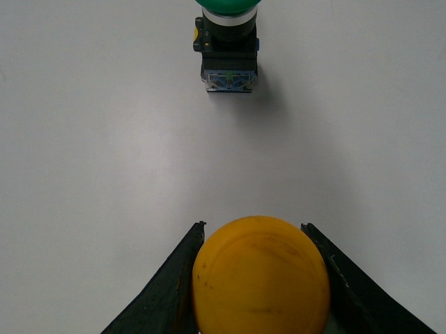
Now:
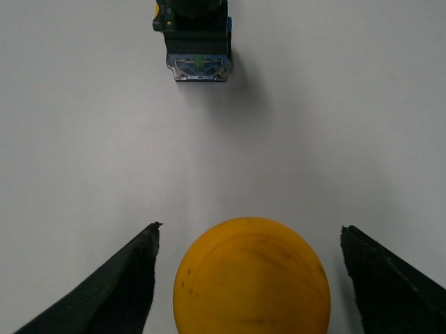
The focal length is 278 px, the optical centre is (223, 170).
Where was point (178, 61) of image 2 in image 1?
[211, 75]
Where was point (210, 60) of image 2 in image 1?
[239, 75]
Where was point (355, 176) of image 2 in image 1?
[364, 178]
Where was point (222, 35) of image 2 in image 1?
[252, 54]
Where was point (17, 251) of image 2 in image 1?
[74, 234]
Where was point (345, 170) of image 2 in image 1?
[356, 173]
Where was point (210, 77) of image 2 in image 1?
[237, 89]
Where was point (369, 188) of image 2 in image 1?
[376, 189]
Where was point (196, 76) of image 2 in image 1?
[226, 88]
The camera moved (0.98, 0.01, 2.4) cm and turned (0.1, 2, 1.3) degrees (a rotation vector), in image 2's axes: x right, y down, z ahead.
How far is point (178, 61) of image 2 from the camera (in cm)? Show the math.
Match in image 1: (211, 75)
Lens distortion: small
With the camera's turn undone = (211, 75) rotated by (-0.1, -2, -1.3) degrees = (199, 76)
Shift in x = 199 - 178 = 21 px
Pixels from centre = 199 - 223 = -24 px
Depth = (focal length × move right - pixels from centre × move ahead) / shift = (278 × 0.98 - (-24) × 2.4) / 21 = (272.44 - (-57.6)) / 21 = 330.04 / 21 = 15.7 cm
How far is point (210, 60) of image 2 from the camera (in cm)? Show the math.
Match in image 1: (239, 75)
Lens distortion: small
With the camera's turn undone = (239, 75) rotated by (-0.1, -2, -1.3) degrees = (227, 75)
Shift in x = 227 - 210 = 17 px
Pixels from centre = 227 - 223 = 4 px
Depth = (focal length × move right - pixels from centre × move ahead) / shift = (278 × 0.98 - 4 × 2.4) / 17 = (272.44 - 9.6) / 17 = 262.84 / 17 = 15.5 cm
